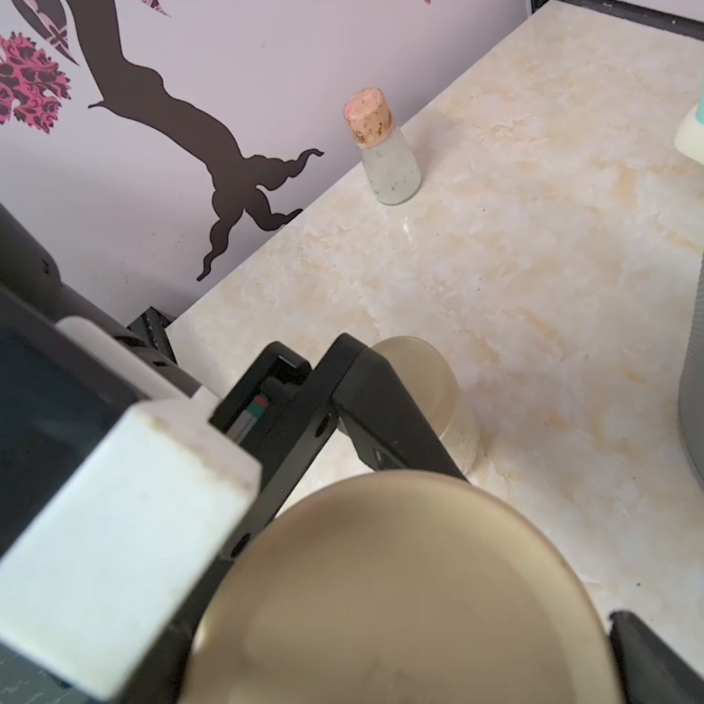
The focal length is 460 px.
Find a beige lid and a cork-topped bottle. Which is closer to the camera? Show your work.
Beige lid: at (402, 674), depth ≈ 8.5 cm
Cork-topped bottle: at (384, 149), depth ≈ 53.4 cm
Comparison: 8.5 < 53.4
Answer: beige lid
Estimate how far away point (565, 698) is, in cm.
7.8
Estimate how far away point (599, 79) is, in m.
0.56
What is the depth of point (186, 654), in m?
0.09
